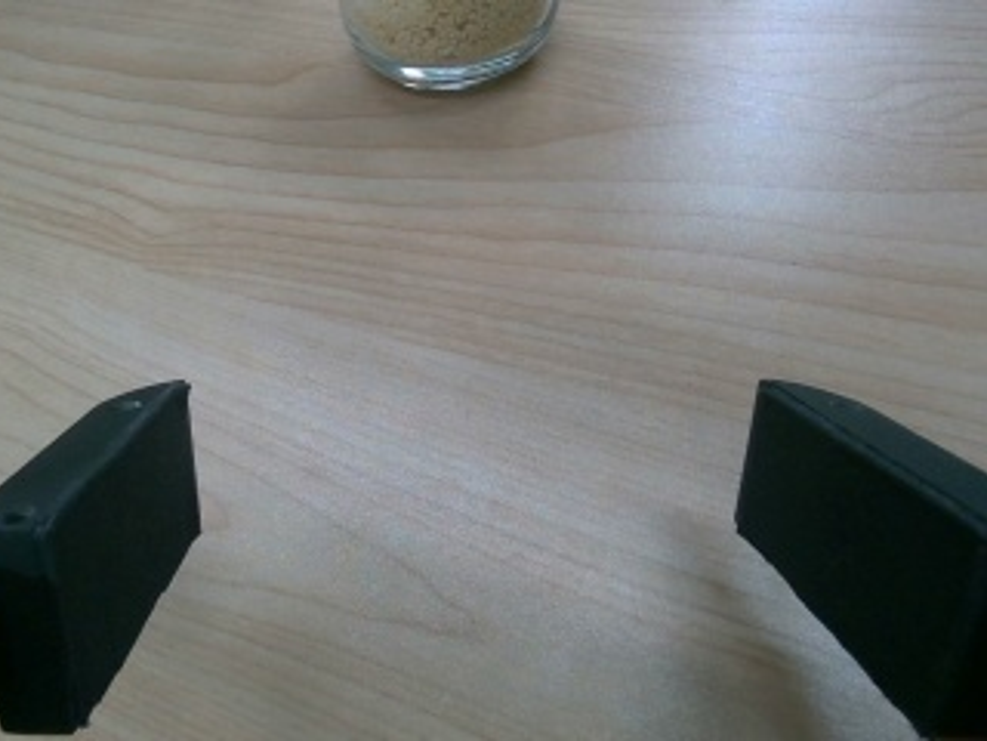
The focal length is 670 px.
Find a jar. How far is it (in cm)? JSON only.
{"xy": [442, 44], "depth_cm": 16.7}
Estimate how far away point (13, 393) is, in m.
0.146
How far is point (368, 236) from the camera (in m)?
0.159
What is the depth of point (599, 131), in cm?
16.9
